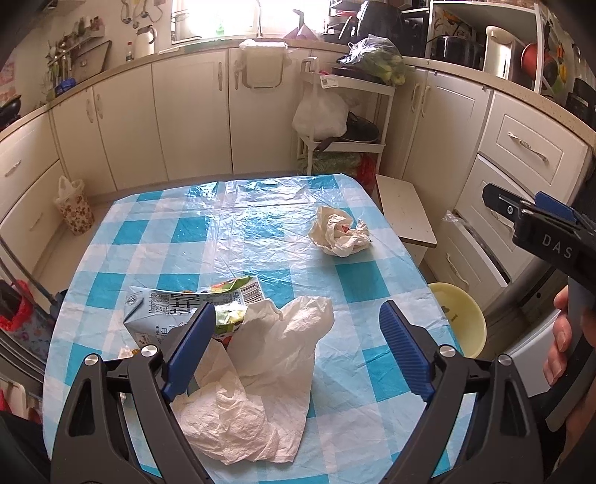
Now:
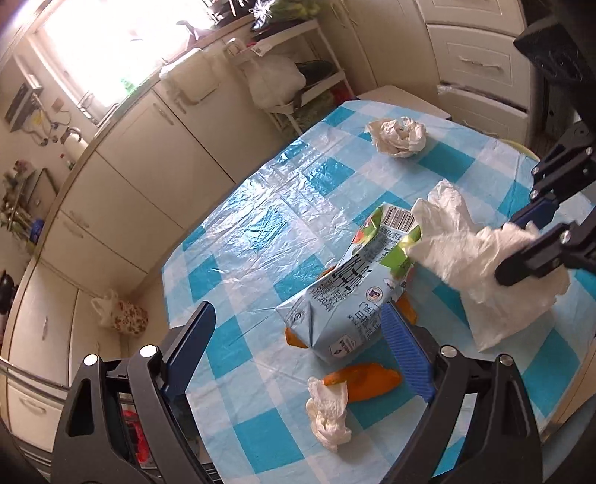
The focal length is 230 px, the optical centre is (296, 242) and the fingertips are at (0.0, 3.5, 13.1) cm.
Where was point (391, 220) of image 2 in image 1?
[246, 292]
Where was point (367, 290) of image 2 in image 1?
[183, 321]
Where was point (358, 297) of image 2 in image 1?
[174, 321]
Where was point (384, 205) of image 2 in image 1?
[254, 278]
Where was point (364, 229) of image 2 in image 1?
[227, 283]
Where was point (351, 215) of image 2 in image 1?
[247, 267]
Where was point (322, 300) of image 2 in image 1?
[152, 303]
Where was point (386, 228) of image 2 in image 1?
[238, 295]
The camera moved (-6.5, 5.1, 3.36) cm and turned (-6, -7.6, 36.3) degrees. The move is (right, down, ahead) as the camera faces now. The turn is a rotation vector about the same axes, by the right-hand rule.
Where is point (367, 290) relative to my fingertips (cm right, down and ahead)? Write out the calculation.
In image 1: (183, 321)
Lens distortion: too large to triangulate
Depth by eye ≈ 14.2 cm
Right of the camera ≈ 4.6 cm
Down from the camera ≈ 3.1 cm
Offset = (right, down, depth) - fingertips = (4.6, 3.1, 14.2) - (0.0, 3.5, 13.1) = (4.6, -0.4, 1.1) cm
Between the fingers? maybe
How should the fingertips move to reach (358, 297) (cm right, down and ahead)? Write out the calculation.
In image 1: (174, 321)
Lens distortion: too large to triangulate
Depth by eye ≈ 14.1 cm
Right of the camera ≈ 4.0 cm
Down from the camera ≈ 3.6 cm
Offset = (right, down, depth) - fingertips = (4.0, 3.6, 14.1) - (0.0, 3.5, 13.1) = (4.0, 0.1, 1.0) cm
Between the fingers? maybe
